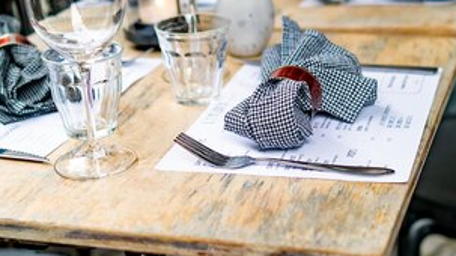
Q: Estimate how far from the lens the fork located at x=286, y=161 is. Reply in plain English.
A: Depth: 136 cm.
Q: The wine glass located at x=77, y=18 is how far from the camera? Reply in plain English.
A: Its depth is about 137 cm.
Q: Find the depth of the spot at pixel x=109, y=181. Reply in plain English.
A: Looks like 135 cm.
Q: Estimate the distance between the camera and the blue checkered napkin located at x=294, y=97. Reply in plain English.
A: Its depth is about 138 cm.
